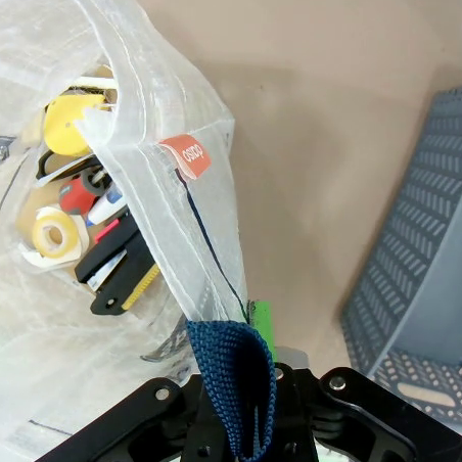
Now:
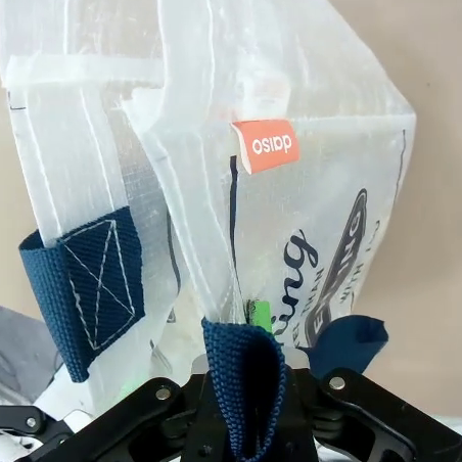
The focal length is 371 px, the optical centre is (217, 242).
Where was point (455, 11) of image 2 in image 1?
[317, 24]
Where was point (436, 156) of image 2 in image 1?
[265, 145]
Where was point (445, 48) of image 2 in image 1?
[296, 52]
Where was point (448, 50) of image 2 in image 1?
[299, 55]
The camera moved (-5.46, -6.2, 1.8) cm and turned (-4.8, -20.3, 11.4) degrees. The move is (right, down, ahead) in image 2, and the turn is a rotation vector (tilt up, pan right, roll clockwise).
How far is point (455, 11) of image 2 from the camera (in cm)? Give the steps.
In image 1: (317, 24)
Lens distortion: too large to triangulate
Depth by eye ≈ 22.6 cm
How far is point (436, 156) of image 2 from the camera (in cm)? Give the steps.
In image 1: (265, 145)
Lens distortion: too large to triangulate
Depth by eye ≈ 28.0 cm
